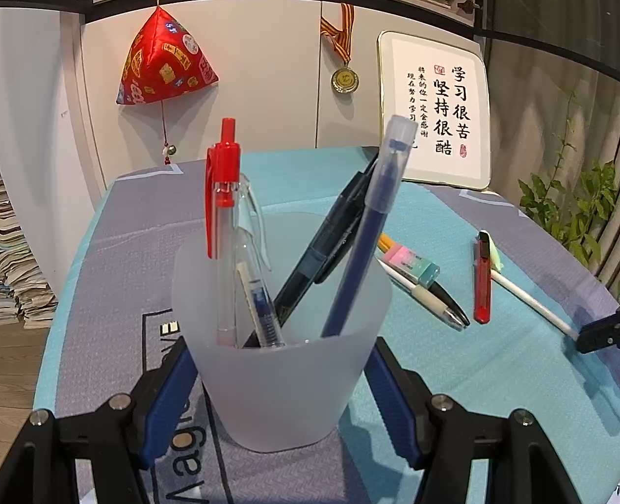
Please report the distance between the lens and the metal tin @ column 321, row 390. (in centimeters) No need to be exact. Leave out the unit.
No metal tin in this image

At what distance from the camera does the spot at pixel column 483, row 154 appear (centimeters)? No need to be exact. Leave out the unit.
40

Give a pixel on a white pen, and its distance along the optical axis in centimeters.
column 528, row 300, 22 centimetres

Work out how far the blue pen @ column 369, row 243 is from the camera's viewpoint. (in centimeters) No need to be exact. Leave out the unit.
9

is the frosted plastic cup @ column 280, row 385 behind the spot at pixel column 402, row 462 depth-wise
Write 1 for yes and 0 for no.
0

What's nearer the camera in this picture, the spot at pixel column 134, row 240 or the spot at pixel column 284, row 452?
spot at pixel column 284, row 452

